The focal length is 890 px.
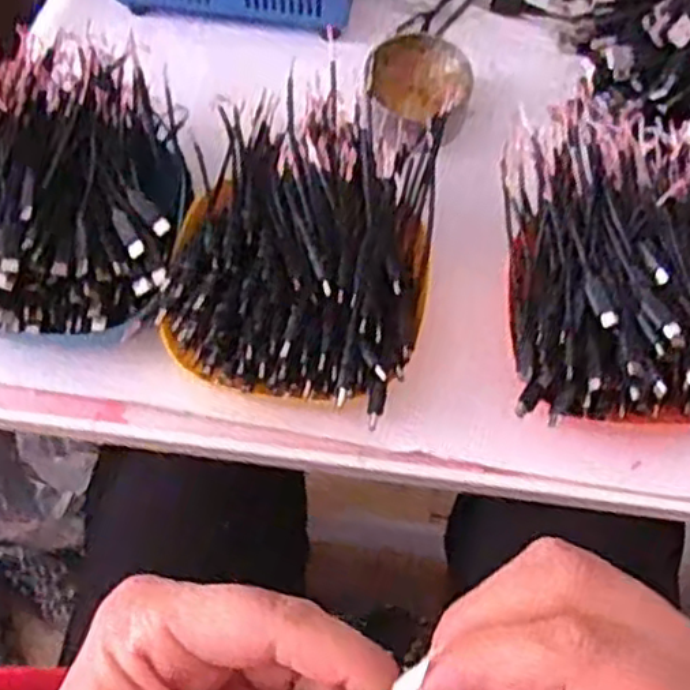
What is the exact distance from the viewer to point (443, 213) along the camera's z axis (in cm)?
57.6

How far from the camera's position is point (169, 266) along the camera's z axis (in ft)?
1.587

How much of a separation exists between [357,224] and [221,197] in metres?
0.078

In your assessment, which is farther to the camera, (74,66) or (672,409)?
(74,66)

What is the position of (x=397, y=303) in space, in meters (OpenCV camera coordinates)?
(0.028, -0.018, 0.471)

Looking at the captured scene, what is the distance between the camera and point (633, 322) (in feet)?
1.459

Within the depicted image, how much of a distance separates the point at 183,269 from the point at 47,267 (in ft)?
0.220

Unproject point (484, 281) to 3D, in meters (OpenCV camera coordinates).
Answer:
(0.087, -0.036, 0.569)

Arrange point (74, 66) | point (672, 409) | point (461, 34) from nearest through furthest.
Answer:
point (672, 409)
point (74, 66)
point (461, 34)

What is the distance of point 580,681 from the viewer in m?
0.182

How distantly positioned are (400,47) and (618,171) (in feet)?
0.541

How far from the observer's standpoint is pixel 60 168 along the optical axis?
49.7 centimetres

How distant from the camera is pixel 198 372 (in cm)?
47.0

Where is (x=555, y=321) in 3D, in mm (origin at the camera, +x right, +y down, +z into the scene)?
(107, -10, 461)

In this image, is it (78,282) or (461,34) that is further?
(461,34)

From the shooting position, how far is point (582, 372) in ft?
1.446

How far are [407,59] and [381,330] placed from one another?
0.202 metres

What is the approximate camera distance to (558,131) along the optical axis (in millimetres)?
511

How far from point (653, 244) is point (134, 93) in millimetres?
295

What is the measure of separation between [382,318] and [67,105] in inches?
8.43

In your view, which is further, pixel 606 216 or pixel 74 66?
pixel 74 66

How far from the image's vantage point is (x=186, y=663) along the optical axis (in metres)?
0.218

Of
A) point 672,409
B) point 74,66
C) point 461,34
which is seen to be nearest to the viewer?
point 672,409
